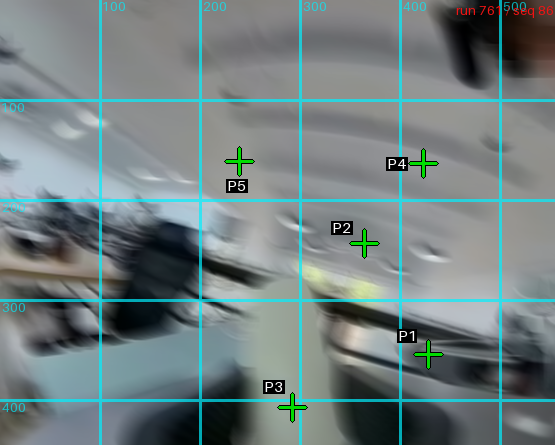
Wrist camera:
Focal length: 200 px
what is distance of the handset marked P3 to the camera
0.08m
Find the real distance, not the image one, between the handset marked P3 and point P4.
4.21m
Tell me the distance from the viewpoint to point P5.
4.72m
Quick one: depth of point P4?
3.19m
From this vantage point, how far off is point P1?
0.13m
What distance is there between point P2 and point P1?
6.21m
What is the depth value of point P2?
5.81m
